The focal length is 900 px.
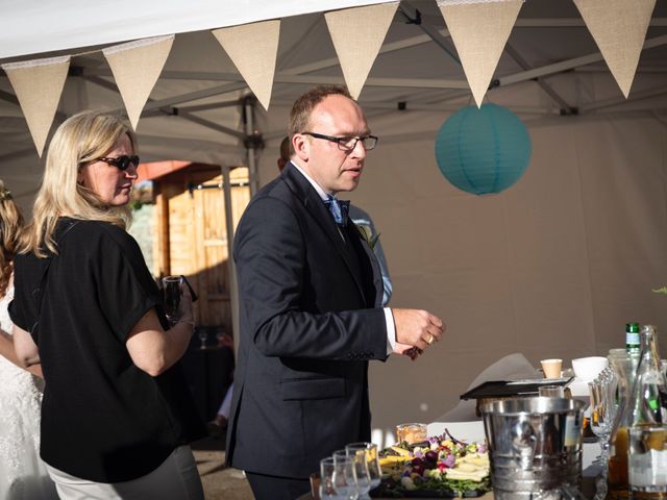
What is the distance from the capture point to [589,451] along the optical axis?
6.25 ft

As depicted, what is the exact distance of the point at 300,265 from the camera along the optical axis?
184 cm

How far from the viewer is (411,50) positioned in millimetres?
4809

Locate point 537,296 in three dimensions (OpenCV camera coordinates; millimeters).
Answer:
(1214, 276, 5352)

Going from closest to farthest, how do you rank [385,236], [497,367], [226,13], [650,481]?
[650,481]
[226,13]
[497,367]
[385,236]

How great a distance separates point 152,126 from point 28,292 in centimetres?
312

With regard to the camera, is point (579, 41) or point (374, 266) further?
point (579, 41)

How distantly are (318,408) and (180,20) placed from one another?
125 centimetres

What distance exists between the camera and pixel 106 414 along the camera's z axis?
191 centimetres

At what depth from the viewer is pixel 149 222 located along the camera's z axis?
12234 mm

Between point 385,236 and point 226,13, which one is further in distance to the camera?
point 385,236

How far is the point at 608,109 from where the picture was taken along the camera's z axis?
5180 mm

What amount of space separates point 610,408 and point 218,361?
227 inches

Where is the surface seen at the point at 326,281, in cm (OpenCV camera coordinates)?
(-1, 7, 193)

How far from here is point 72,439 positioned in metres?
1.94

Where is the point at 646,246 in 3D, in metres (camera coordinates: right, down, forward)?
(1.80, -0.02, 5.17)

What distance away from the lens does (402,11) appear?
3791mm

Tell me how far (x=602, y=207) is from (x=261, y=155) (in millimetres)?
2074

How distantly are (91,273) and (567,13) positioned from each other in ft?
10.3

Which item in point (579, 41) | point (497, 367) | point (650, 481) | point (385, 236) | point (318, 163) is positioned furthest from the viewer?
point (385, 236)

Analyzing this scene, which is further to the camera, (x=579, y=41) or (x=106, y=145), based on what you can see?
(x=579, y=41)

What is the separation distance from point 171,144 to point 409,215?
1481 mm

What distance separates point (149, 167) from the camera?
9766 mm
